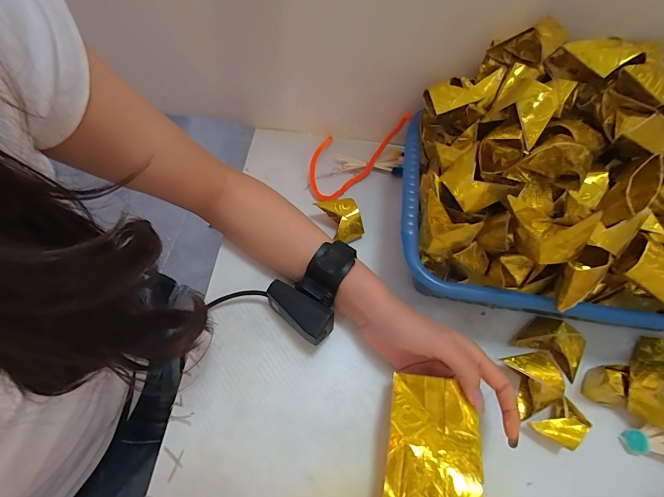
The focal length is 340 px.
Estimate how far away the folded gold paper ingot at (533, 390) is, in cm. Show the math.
Opposite edges: (506, 357), (527, 419)
True size ≈ 6.2 cm
Size in the image = √((527 − 506)² + (419 − 357)²) = 65 px
Depth = focal length × true size / size in the image = 340 × 6.2 / 65 = 32.4 cm
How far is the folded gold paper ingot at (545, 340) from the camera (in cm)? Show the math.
Opposite edges: (517, 332), (578, 370)
True size ≈ 7.1 cm
Size in the image = √((578 − 517)² + (370 − 332)²) = 72 px
Depth = focal length × true size / size in the image = 340 × 7.1 / 72 = 33.5 cm
